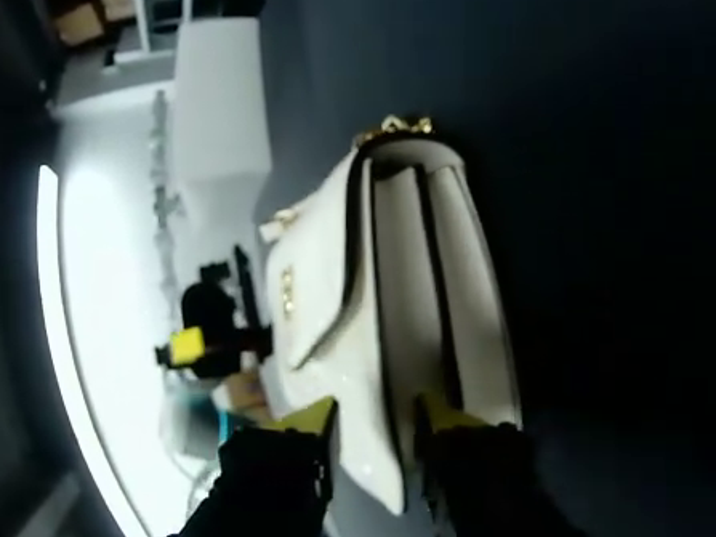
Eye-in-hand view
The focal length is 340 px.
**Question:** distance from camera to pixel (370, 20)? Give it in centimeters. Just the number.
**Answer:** 16.5

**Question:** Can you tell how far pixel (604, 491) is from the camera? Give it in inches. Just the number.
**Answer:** 3.0

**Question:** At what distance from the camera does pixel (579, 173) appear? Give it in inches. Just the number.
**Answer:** 3.2

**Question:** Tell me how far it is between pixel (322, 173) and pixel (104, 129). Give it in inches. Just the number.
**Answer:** 130.7

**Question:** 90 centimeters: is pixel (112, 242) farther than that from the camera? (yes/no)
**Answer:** Yes.

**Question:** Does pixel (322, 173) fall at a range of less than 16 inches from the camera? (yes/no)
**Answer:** Yes.

